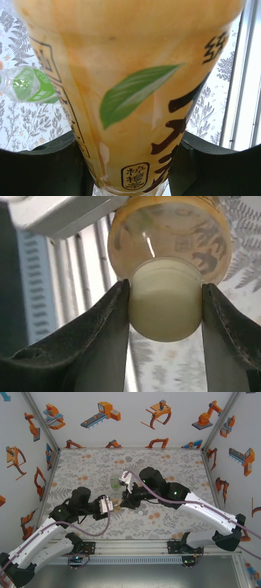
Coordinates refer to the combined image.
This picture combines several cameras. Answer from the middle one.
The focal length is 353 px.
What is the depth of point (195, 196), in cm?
16.9
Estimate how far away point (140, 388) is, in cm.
42.4
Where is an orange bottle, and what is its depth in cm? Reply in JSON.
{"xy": [170, 222], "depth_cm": 16.3}
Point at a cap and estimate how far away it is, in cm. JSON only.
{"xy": [165, 317], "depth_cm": 13.5}
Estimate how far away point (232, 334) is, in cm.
8.8
